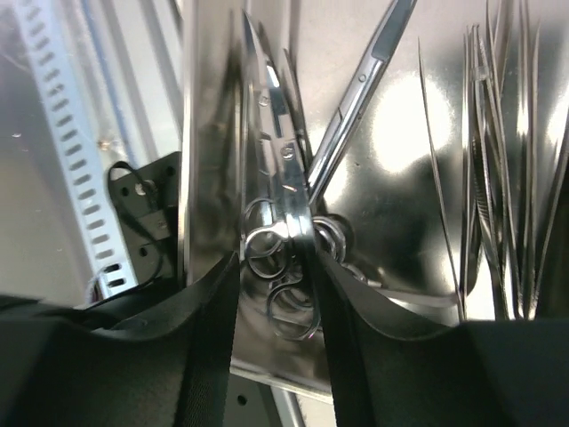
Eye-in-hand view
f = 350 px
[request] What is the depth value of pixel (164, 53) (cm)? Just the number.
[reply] 20.5
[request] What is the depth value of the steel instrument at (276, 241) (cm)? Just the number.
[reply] 17.5
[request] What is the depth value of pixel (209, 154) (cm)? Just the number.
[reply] 16.5
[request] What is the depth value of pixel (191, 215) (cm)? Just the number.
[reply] 15.7
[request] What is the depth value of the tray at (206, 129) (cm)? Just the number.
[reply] 16.2
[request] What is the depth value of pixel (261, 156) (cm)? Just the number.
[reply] 17.7
